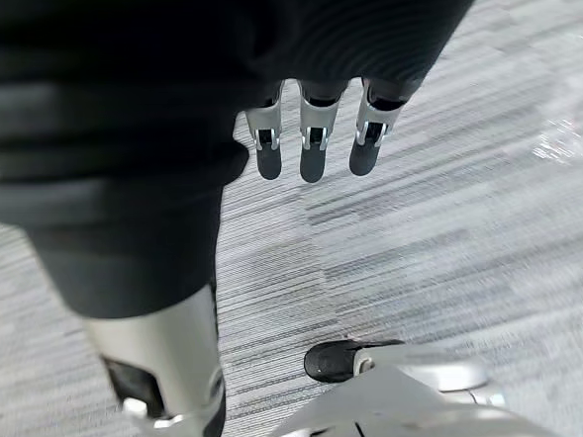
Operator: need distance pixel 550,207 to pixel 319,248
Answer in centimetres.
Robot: Straight line: 41.5 centimetres.
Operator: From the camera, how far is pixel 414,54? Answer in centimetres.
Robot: Looks like 7.5 centimetres.
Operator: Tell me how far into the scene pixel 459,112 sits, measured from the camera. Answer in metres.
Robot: Maybe 0.624 metres.
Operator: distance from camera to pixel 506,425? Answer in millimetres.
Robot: Looks like 148 millimetres.
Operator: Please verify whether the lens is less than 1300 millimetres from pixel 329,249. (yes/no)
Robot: yes
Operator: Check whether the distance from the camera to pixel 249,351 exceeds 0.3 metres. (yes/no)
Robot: yes
